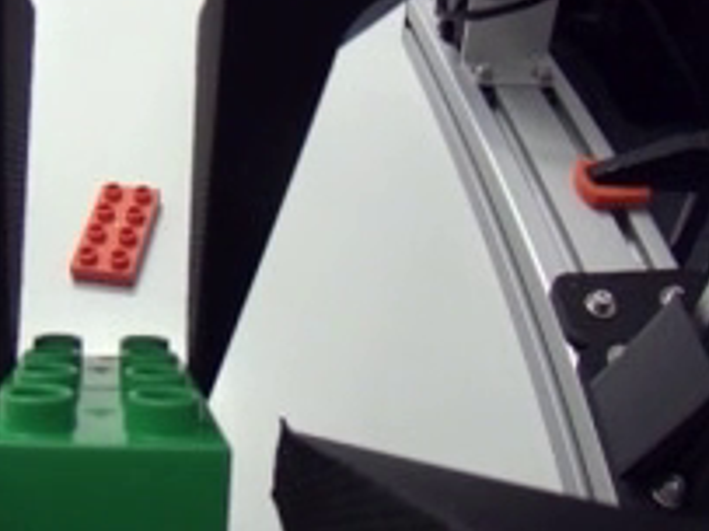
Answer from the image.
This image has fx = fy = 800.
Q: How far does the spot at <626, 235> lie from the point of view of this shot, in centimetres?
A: I'd say 38.2 centimetres.
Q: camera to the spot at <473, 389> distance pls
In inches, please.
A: Around 13.7 inches.
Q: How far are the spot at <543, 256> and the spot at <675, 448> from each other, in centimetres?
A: That's roughly 12.1 centimetres.
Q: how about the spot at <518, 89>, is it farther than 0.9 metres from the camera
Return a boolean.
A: False
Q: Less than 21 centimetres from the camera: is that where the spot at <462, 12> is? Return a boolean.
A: False
